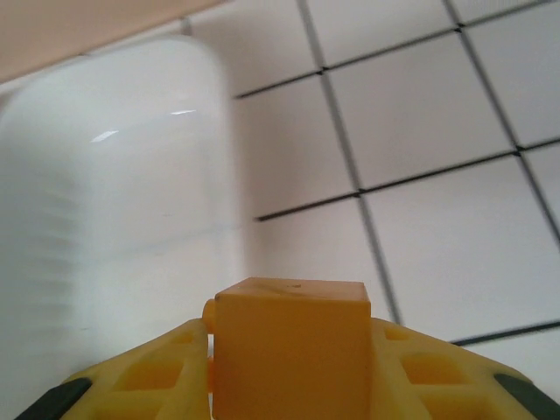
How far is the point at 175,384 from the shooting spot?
6.2 cm

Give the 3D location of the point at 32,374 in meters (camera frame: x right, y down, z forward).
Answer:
(-0.151, 0.098, 0.209)

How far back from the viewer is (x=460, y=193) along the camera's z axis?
0.212m

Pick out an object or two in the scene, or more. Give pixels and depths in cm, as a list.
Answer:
- orange-yellow brick (290, 350): 8.1 cm

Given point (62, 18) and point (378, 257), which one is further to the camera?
point (62, 18)

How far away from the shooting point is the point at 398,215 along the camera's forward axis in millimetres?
216

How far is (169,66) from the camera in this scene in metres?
0.222

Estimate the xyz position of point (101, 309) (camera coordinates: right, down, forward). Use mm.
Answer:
(-125, 67, 241)

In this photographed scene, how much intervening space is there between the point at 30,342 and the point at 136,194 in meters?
0.115

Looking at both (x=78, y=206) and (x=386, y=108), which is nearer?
(x=386, y=108)

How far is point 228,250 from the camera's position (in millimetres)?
231

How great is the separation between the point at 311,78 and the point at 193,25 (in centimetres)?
12.0

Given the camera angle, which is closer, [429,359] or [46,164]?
[429,359]

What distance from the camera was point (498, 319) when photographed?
190mm

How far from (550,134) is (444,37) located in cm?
9.6

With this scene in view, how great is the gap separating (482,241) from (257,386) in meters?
0.175

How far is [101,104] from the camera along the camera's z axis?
0.246 metres

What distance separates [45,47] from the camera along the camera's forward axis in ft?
0.977
